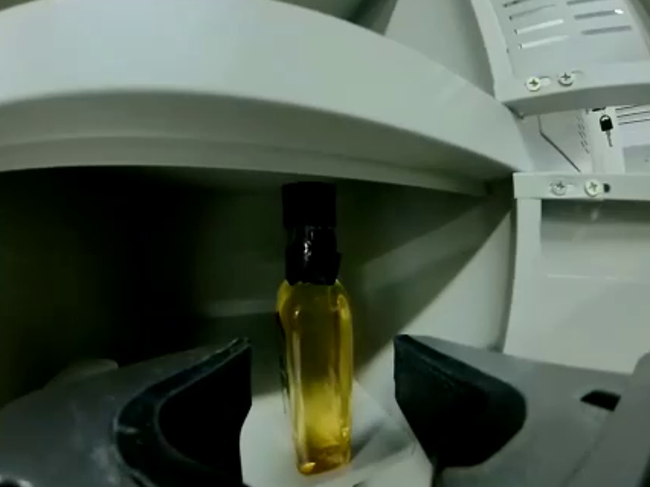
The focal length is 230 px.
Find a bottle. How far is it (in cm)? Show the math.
Position in the image: (313, 303)
Edge pixels: (283, 330), (352, 324)
Span in the image = √((352 - 283)² + (330 - 324)²) = 69 px
Real span ≈ 4.0 cm
Depth = focal length · real span / span in the image = 230 · 4.0 / 69 = 13.3 cm
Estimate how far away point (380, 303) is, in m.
0.21
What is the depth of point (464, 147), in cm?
6.6
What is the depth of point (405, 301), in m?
0.18
